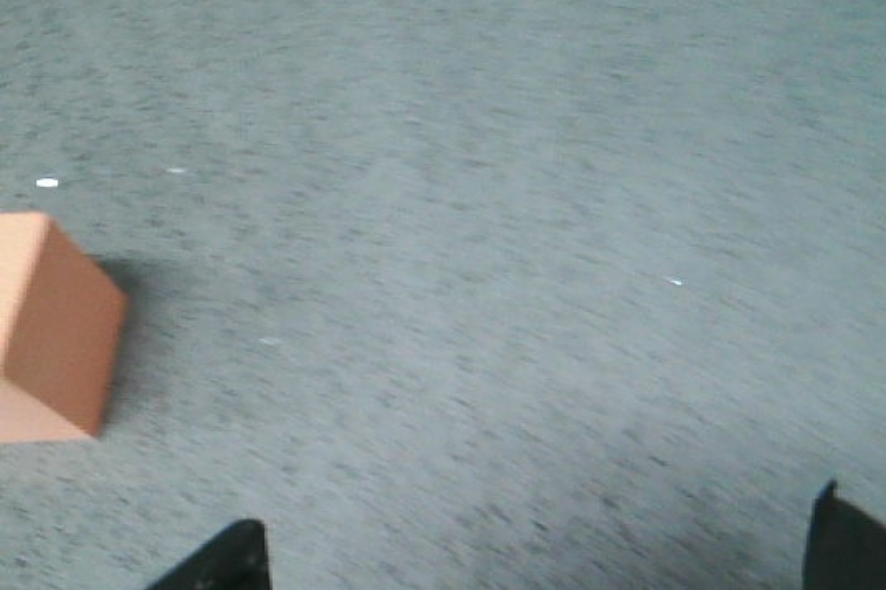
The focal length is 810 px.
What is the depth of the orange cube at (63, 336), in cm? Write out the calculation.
Physical size: about 7.4 cm
Endpoints: (63, 232), (63, 438)
Size in pixels = 438 - 232 = 206 px
Depth = focal length * physical size / size in pixels = 810 * 7.4 / 206 = 29.1 cm
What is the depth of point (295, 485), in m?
0.295
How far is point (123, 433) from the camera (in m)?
0.302
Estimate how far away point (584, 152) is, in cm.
36.2
